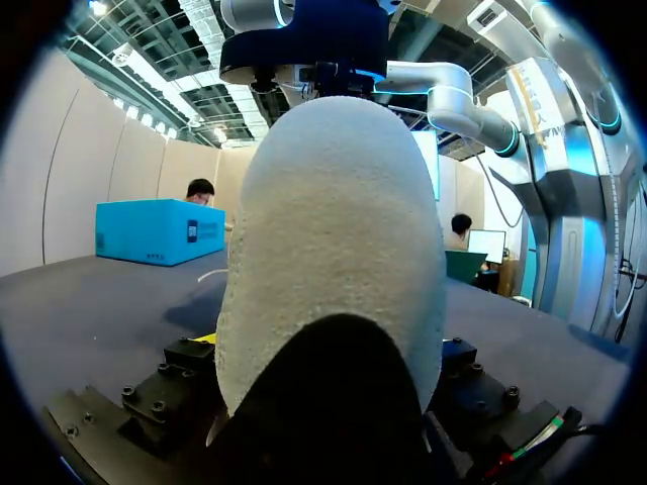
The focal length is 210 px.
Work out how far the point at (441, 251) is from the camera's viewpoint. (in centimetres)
~6.7 cm
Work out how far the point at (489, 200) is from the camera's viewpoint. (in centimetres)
~236.3 cm
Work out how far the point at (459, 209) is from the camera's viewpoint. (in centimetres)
~220.0 cm
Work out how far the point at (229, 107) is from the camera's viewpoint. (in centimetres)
~414.6 cm
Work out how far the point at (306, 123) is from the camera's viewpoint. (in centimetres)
~7.0 cm
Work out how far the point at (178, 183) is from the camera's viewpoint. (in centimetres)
~207.3 cm
